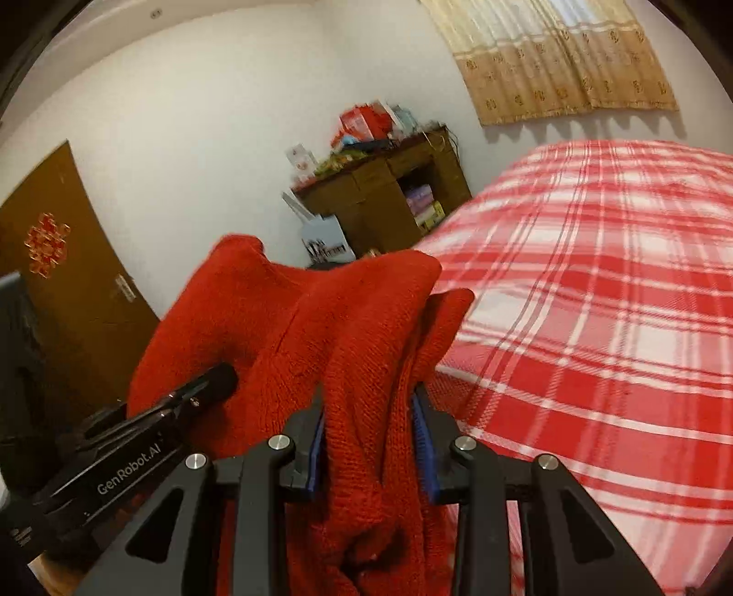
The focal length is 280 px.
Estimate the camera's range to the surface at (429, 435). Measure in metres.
about 0.081 metres

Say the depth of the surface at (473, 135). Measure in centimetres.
about 171.7 centimetres

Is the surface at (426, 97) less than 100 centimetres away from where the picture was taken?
no

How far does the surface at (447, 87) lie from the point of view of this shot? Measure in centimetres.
about 154.2 centimetres

